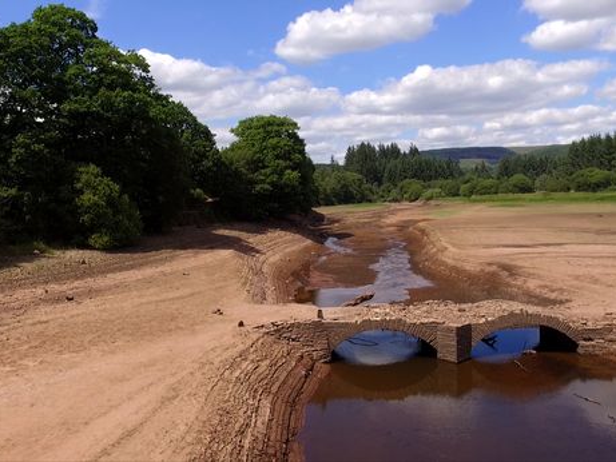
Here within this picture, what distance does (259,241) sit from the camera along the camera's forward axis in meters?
51.1

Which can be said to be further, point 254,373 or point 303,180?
point 303,180

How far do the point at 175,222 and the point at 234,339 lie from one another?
33041 mm

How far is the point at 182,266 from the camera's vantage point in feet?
108

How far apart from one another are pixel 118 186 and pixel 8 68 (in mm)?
8442

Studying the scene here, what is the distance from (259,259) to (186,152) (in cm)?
1435

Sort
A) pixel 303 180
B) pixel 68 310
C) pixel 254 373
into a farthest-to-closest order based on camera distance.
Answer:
pixel 303 180
pixel 68 310
pixel 254 373

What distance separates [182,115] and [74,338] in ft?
126

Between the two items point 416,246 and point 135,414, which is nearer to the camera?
point 135,414

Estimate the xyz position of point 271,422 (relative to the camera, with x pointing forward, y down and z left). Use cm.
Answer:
(1577, 507, 95)

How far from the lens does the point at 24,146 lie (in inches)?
1269

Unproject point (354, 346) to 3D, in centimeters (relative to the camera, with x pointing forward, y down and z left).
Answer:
(2391, 464, -188)

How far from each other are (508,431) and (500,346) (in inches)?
318

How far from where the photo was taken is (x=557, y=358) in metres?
21.9

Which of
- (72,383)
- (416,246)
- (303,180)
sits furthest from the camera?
(303,180)

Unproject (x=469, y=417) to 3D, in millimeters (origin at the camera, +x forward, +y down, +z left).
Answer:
(16970, 5326, -4621)

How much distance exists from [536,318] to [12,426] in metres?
17.3

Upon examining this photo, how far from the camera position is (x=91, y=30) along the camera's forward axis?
4029 centimetres

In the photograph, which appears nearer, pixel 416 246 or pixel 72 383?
pixel 72 383

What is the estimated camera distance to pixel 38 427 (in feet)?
40.5

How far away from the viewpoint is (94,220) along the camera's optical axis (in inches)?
1338

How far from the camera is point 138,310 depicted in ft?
75.3

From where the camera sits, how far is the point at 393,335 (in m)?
25.2
